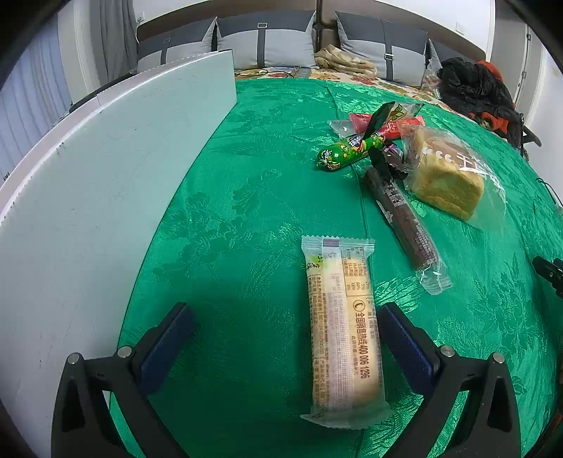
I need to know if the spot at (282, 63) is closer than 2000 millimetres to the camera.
Yes
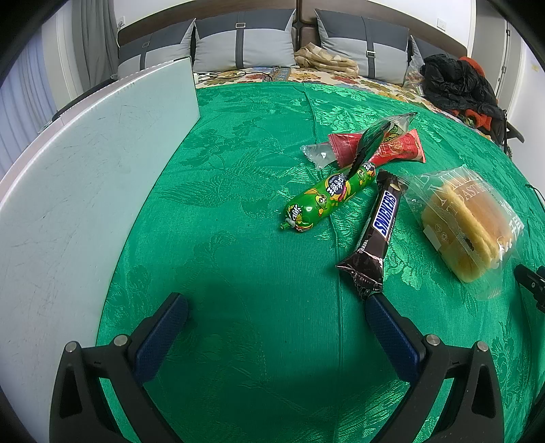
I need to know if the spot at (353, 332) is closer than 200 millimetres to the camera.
Yes
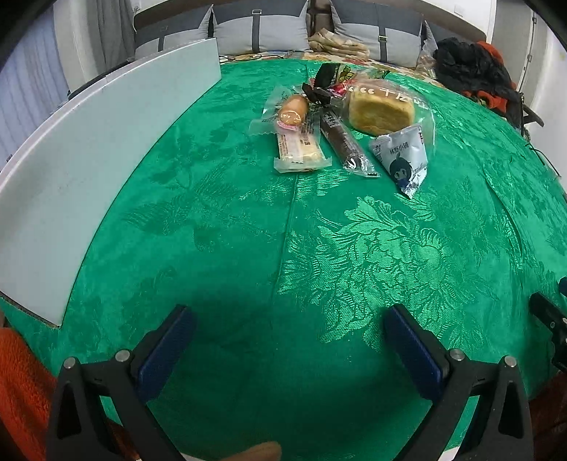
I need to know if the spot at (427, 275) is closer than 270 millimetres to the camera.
Yes
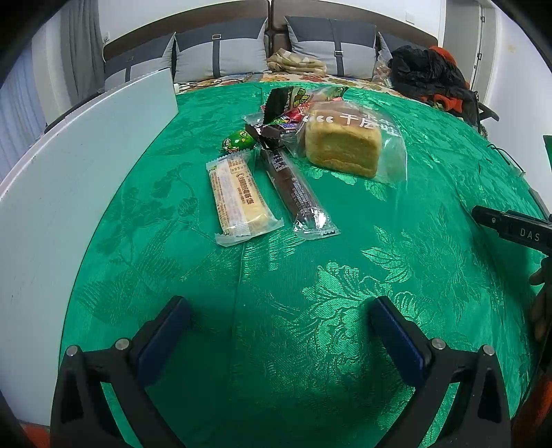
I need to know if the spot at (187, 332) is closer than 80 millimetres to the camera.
No
